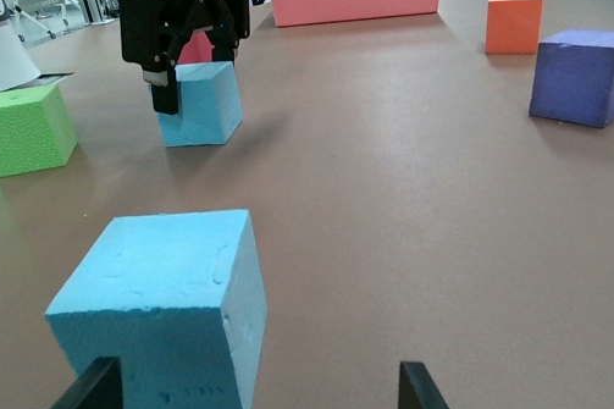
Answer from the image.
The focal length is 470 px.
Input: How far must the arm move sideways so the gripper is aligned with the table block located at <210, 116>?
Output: 6.2 centimetres to the left
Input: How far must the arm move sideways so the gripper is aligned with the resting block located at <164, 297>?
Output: 3.2 centimetres to the left
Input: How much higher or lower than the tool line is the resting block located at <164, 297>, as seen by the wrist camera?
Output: 2.9 centimetres up
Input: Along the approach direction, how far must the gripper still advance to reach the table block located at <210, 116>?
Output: roughly 26.6 centimetres
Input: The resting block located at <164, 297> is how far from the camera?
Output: roughly 15.4 centimetres
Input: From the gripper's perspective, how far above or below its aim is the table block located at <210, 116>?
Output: 10.2 centimetres up
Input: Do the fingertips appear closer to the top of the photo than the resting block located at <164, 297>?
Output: no
